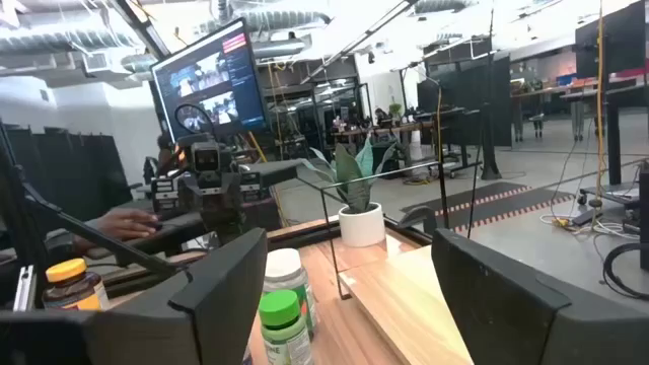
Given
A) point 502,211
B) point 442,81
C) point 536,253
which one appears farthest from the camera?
point 442,81

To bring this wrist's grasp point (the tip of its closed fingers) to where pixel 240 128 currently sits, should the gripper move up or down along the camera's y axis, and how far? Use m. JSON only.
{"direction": "up", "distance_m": 0.220}

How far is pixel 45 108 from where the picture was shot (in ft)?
12.738

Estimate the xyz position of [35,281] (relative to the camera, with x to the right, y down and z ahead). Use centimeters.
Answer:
(-55.2, 18.6, 62.9)

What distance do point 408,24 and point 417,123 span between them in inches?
66.87

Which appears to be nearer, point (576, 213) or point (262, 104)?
point (262, 104)

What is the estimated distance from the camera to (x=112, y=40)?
12.409 feet

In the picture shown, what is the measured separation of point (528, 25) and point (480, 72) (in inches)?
59.30

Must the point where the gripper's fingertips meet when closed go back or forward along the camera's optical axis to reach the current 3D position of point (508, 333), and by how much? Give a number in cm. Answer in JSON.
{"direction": "back", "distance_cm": 3.9}

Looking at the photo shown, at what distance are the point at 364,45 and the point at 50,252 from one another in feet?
16.560

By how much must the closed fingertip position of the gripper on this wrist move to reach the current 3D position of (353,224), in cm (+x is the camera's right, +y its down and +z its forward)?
(5.5, 6.7, 60.0)

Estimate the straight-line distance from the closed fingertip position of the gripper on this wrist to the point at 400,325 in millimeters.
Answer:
291

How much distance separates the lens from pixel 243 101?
3.731 ft

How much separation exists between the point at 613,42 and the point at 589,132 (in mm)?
2725

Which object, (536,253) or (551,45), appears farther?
(551,45)

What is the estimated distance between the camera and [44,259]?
0.644m

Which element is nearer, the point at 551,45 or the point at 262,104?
the point at 262,104

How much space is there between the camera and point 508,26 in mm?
4428

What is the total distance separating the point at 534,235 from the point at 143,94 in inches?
185.35

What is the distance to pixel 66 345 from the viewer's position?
35mm

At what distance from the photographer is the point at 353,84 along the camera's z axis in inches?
197.46

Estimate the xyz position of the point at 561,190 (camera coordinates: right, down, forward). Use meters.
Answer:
(2.370, 0.052, 3.249)

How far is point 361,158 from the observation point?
0.717 m

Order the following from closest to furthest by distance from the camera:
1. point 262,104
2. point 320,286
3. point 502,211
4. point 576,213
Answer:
point 320,286
point 262,104
point 576,213
point 502,211

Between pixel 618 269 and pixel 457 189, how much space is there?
77.44 inches

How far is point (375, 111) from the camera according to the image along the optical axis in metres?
4.933

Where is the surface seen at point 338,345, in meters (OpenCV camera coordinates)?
(0.019, 0.201, 0.411)
